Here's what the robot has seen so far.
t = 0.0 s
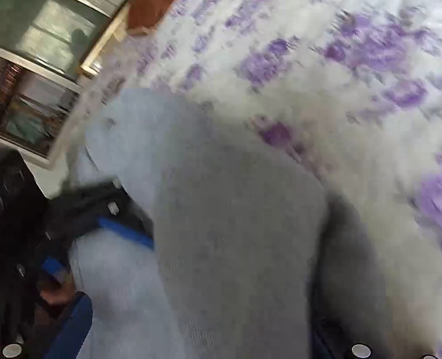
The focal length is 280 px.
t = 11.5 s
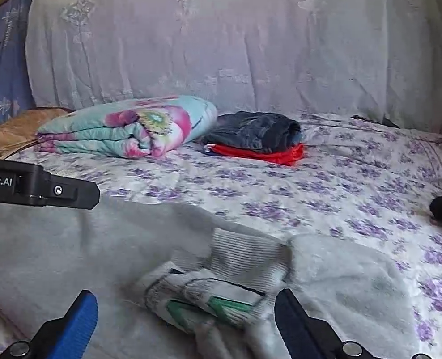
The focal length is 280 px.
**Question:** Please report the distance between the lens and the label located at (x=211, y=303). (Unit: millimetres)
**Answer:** The label located at (x=211, y=303) sits about 153 millimeters away.

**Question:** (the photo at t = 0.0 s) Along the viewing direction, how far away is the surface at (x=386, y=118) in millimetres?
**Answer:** I'd say 120 millimeters.

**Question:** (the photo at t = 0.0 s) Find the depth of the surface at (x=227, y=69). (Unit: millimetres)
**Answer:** Roughly 233 millimeters.

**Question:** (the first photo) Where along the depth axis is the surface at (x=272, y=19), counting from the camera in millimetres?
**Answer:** The depth is 213 millimeters.

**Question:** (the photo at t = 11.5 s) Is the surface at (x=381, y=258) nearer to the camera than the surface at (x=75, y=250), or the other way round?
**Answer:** I'd say the surface at (x=381, y=258).

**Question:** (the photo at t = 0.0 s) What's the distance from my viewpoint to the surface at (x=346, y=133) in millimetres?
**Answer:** 133 millimeters from the camera.

